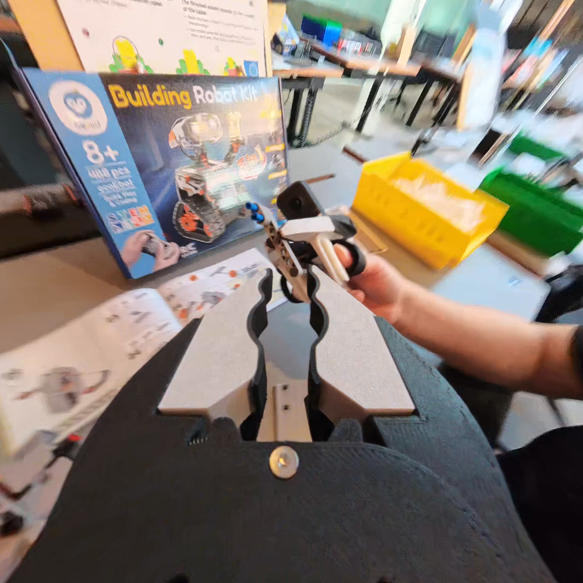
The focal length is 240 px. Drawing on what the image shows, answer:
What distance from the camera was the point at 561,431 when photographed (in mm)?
311

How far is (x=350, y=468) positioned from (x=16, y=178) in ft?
5.786

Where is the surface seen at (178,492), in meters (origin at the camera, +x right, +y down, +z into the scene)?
(-0.021, 0.038, 0.046)

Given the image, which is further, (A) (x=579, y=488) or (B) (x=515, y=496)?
(B) (x=515, y=496)

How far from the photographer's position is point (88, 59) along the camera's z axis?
293 mm

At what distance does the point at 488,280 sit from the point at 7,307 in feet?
2.766

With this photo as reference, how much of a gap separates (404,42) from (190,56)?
3.076 meters

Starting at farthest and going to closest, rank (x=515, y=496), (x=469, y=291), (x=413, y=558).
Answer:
(x=469, y=291), (x=515, y=496), (x=413, y=558)

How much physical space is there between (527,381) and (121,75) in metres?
0.612

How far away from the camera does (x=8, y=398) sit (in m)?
0.248

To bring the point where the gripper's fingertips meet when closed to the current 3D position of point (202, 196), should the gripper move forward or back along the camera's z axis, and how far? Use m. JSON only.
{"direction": "forward", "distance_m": 0.214}

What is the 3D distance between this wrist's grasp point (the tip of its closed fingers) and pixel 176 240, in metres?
0.278

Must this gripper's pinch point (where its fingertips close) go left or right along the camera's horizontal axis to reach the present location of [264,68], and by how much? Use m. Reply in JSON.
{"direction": "left", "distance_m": 0.048}

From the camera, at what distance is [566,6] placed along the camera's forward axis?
4281mm

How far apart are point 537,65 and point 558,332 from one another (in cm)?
749.5

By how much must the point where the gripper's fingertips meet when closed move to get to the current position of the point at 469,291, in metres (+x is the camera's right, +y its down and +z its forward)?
(0.380, 0.014, 0.369)

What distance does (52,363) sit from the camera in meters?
0.274

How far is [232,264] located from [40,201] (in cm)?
33.4

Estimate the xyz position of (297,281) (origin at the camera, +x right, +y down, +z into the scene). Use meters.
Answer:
(0.005, -0.008, 0.204)

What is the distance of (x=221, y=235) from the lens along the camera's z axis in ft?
1.354

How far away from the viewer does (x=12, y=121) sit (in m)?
1.167

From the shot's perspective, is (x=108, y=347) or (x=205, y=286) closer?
(x=108, y=347)

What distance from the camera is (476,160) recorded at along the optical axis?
44.21 inches

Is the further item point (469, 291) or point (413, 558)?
point (469, 291)

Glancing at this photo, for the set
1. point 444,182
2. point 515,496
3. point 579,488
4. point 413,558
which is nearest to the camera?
point 413,558

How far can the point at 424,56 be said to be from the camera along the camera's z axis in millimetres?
3628

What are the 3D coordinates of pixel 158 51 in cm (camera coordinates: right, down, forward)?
(-18.0, -32.7, 33.3)
